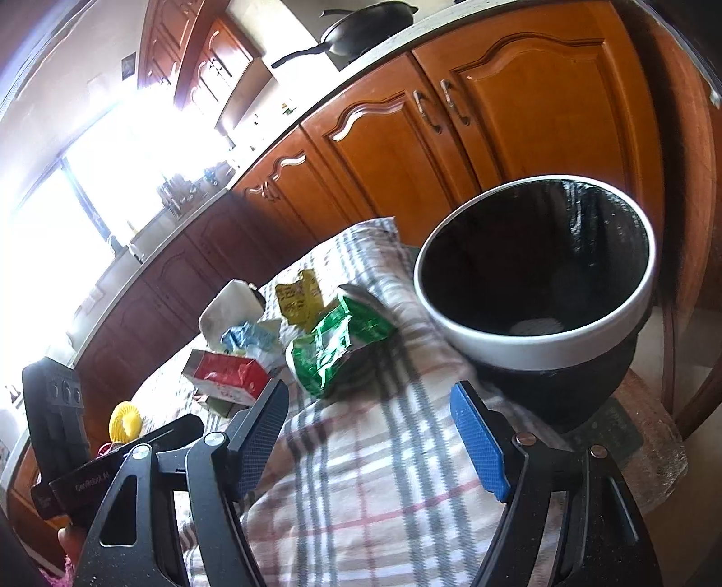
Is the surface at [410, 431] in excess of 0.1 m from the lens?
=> Yes.
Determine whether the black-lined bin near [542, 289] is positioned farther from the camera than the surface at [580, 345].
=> Yes.
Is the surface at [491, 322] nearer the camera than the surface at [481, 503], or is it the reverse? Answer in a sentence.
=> Of the surface at [491, 322] and the surface at [481, 503], the shallower in depth is the surface at [481, 503].
